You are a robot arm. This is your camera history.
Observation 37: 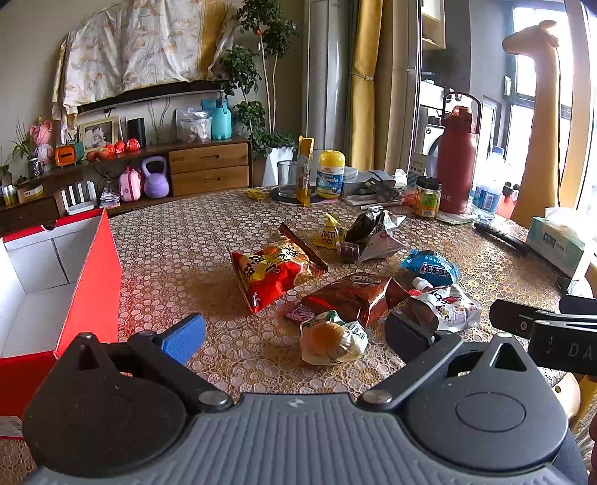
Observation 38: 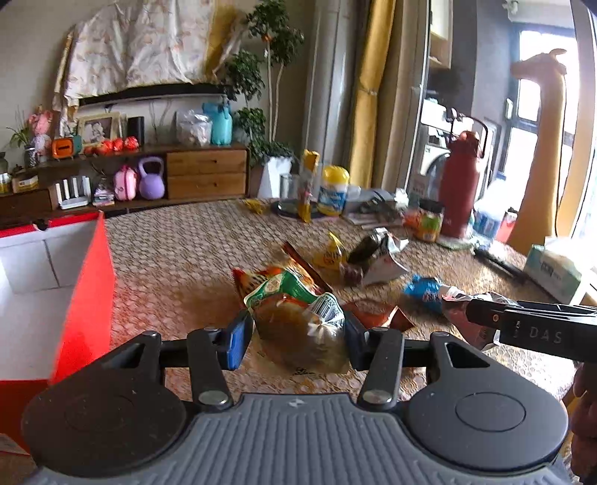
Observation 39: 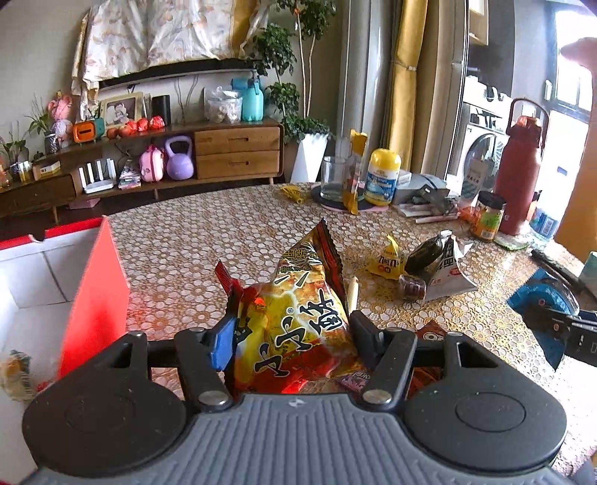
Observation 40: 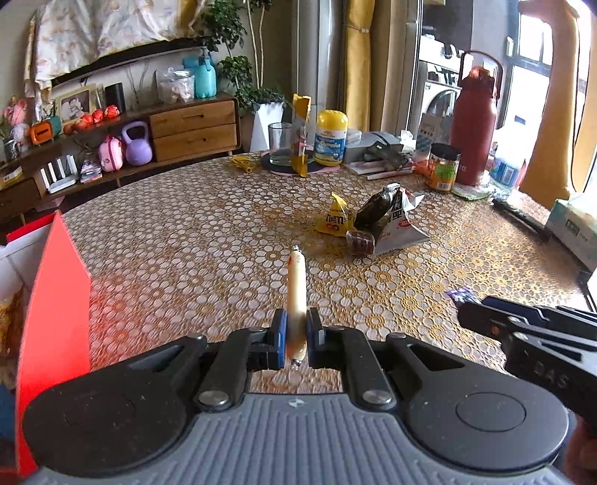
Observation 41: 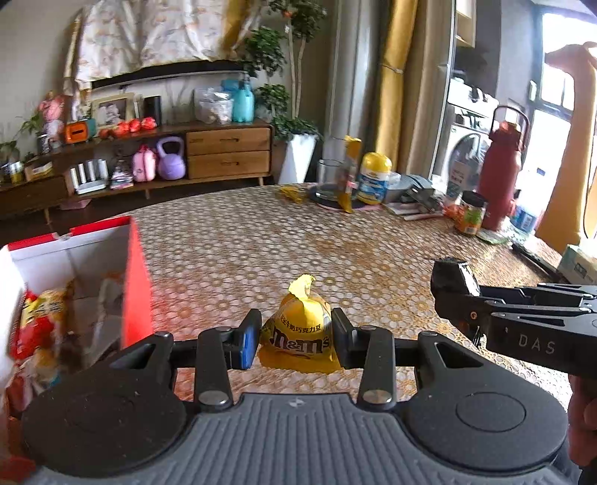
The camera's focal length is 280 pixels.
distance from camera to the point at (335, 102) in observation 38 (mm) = 1560
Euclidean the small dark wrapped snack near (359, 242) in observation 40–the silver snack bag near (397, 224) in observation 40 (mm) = 55
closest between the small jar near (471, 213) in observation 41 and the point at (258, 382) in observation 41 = point at (258, 382) in observation 41
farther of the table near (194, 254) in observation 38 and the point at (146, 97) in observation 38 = point at (146, 97) in observation 38
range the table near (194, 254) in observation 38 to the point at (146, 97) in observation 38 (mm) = 1603
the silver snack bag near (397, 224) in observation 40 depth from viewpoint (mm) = 322
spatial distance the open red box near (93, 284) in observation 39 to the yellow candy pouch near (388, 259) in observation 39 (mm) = 326
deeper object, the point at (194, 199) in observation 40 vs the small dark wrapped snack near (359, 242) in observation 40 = point at (194, 199) in observation 40
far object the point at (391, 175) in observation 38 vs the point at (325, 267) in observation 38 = point at (391, 175) in observation 38
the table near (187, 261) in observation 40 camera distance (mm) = 324
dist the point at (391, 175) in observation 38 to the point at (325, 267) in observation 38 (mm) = 1416
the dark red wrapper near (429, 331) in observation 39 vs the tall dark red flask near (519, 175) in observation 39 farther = tall dark red flask
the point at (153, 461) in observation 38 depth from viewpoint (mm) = 37
